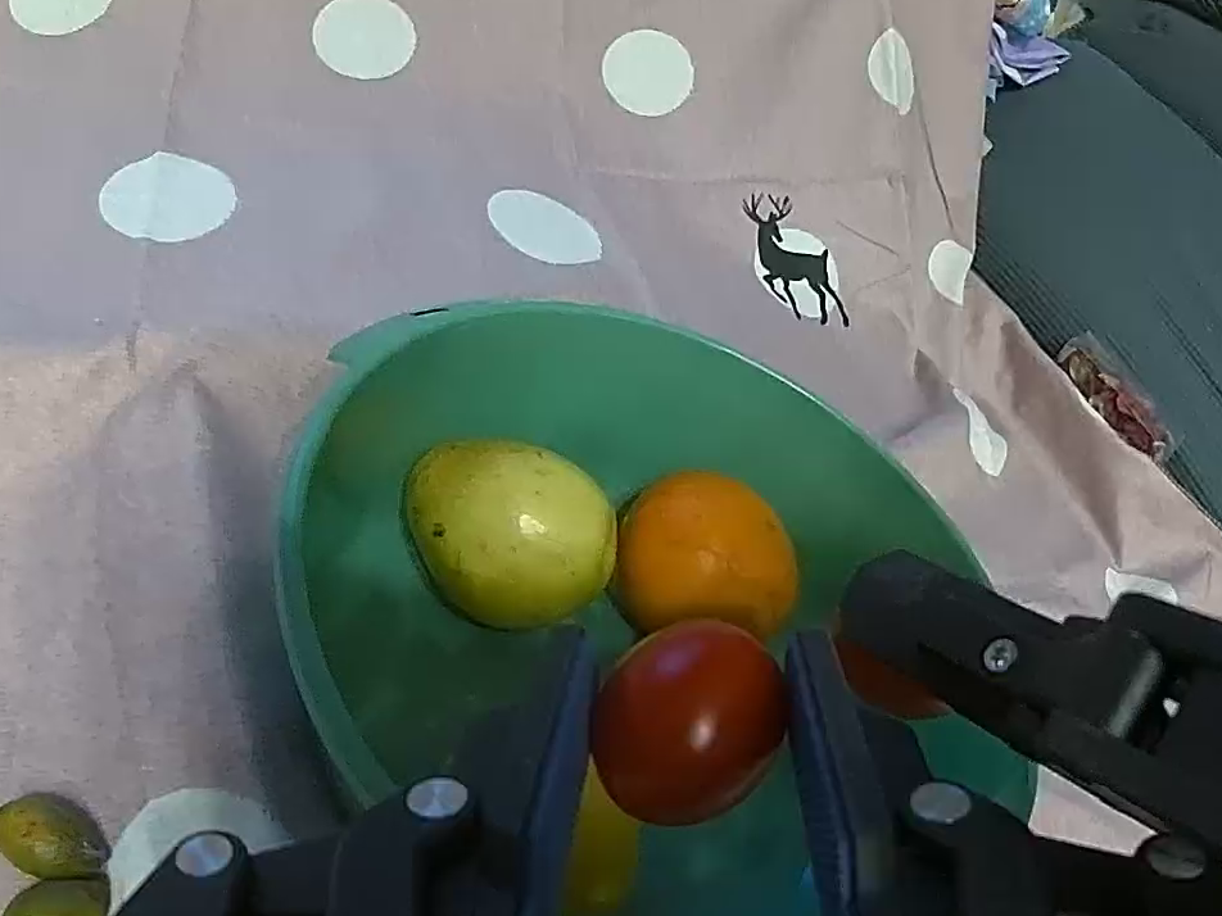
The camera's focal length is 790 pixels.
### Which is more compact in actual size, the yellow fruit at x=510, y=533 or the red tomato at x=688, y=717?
The red tomato

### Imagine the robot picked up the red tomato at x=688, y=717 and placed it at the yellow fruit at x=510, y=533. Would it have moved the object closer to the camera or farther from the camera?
Farther

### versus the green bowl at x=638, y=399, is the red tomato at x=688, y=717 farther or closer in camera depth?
Closer

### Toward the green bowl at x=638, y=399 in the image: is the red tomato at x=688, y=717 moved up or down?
Up

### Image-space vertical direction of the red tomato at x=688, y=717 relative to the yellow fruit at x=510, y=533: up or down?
Down

